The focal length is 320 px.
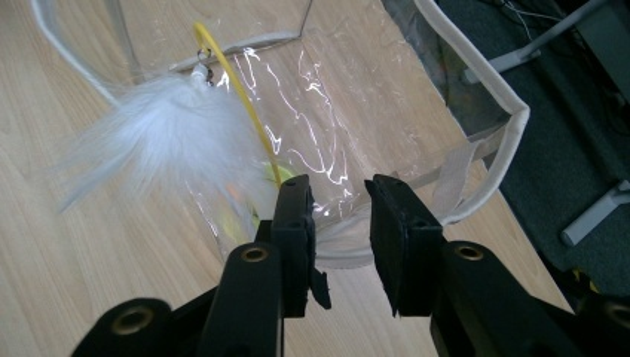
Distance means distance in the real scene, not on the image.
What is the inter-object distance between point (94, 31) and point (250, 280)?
396 millimetres

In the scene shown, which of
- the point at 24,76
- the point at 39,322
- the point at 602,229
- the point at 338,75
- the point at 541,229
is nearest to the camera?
the point at 39,322

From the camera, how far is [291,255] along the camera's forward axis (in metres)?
0.08

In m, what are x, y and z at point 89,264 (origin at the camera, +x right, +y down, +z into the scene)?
(-0.202, 0.076, 0.288)

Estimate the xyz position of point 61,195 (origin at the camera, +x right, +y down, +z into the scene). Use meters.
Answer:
(-0.233, 0.015, 0.295)

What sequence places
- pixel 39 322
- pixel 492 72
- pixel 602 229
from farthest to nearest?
pixel 602 229 → pixel 39 322 → pixel 492 72

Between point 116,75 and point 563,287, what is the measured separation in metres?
1.50

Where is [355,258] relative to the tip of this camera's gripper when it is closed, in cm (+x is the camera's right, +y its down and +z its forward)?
(0.9, 2.6, 2.8)

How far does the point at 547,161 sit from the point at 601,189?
0.30 meters

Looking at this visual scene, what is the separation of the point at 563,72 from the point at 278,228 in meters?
1.97

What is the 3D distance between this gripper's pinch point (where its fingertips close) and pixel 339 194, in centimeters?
26.2

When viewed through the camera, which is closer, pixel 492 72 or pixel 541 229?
pixel 492 72

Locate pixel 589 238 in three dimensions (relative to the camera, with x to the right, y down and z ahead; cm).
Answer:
(113.7, 24.4, 132.0)

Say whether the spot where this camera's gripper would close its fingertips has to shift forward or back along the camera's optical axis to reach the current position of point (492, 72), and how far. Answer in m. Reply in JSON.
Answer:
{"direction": "forward", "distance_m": 0.077}

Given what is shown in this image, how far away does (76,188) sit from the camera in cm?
30.0

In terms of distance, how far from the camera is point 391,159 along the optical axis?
0.41 m

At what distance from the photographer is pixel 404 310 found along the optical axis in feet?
0.26

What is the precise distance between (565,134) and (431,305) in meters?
1.76

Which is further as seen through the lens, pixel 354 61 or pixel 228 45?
pixel 354 61

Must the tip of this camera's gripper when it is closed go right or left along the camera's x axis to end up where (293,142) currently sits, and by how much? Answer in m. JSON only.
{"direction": "left", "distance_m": 0.032}

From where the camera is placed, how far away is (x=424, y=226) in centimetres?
7.4

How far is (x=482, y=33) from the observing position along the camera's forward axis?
1.44m

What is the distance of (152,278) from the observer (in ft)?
0.98

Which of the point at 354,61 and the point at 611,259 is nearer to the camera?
the point at 354,61

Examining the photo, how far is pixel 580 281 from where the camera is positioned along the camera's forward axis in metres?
1.24

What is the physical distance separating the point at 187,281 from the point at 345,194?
0.19m

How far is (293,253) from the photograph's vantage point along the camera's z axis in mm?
77
